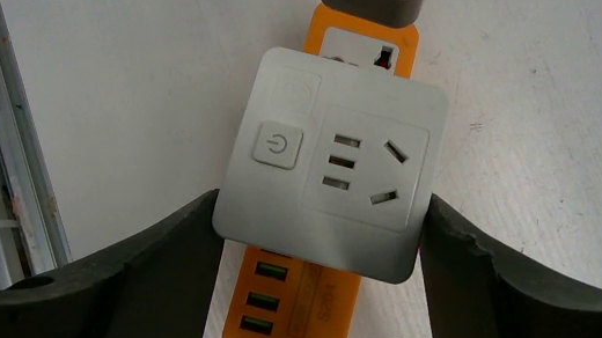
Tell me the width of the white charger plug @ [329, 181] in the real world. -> approx. 5.7 centimetres
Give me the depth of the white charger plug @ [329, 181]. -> approx. 12.9 centimetres
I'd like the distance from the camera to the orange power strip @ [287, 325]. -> approx. 17.5 centimetres
